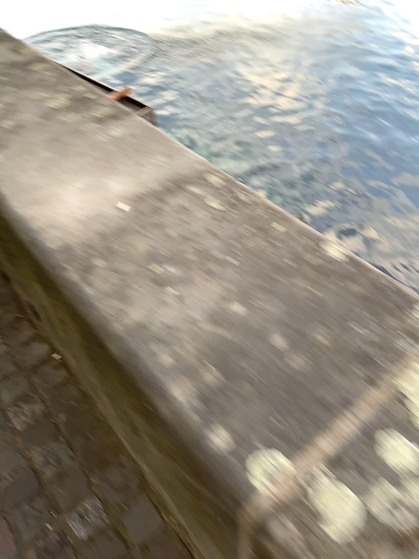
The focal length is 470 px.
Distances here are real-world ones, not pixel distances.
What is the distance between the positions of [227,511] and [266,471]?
100 mm

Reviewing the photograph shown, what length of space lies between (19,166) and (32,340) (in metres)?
0.73

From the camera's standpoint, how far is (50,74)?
1.49 meters

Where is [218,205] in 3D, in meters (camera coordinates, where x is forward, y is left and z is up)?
(0.94, -0.02, 0.15)

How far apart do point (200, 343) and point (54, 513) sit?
82 cm

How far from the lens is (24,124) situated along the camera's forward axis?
1256 mm

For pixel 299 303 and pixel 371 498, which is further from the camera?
pixel 299 303

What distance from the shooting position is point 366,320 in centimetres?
72

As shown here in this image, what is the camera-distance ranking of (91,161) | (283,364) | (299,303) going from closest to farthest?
(283,364)
(299,303)
(91,161)

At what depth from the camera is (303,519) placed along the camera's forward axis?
1.75 feet

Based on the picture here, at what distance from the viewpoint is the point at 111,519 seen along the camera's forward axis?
1187 mm

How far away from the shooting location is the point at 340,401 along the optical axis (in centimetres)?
63

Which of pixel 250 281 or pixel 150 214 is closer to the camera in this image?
pixel 250 281

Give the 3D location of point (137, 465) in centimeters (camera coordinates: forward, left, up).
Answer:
(126, 20, -50)

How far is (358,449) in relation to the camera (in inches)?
22.9

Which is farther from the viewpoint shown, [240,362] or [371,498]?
[240,362]

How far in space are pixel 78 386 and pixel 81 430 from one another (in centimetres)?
15

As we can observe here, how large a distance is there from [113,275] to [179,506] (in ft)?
1.85

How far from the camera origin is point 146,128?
45.7 inches

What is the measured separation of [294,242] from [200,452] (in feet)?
1.35

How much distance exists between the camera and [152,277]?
82 cm

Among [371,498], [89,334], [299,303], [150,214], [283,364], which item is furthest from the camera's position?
[150,214]

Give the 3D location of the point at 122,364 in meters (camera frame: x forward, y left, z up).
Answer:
(0.73, 0.14, -0.14)
